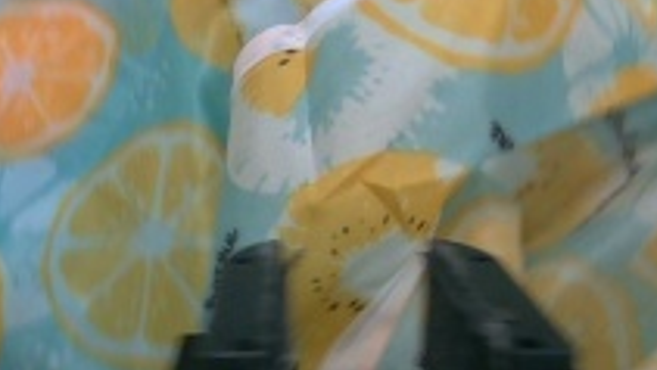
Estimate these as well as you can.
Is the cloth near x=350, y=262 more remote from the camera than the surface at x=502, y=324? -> yes
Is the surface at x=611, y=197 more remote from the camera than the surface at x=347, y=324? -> yes
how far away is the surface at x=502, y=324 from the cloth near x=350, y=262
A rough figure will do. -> 0.04m
